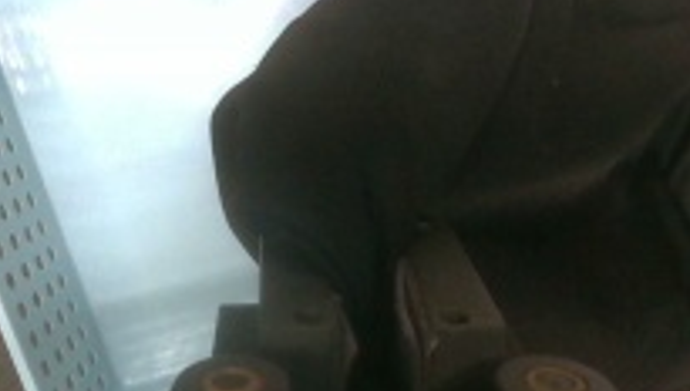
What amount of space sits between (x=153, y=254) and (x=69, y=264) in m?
0.045

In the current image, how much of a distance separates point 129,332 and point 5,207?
103 mm

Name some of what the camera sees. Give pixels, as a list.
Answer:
- fabric (506,136)

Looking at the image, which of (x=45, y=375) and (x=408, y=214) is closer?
(x=408, y=214)

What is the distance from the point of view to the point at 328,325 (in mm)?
82

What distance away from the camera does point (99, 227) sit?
38.6 cm

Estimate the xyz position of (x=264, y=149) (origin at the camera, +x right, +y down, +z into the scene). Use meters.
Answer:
(-0.012, -0.006, 0.102)

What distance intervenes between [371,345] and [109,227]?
318 millimetres

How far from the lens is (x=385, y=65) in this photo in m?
0.113

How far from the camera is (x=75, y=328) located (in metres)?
0.368

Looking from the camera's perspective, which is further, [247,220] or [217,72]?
[217,72]

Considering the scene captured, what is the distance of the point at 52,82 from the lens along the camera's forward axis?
37.2 cm

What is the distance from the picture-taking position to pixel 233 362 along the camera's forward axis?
2.97 inches

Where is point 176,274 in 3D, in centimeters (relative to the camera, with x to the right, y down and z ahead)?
(-9.3, 4.4, 39.4)

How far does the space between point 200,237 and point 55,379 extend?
105 mm

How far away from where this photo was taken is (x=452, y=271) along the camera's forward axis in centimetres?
9.4

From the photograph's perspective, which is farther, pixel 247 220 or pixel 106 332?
pixel 106 332

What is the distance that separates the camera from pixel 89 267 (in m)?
0.389
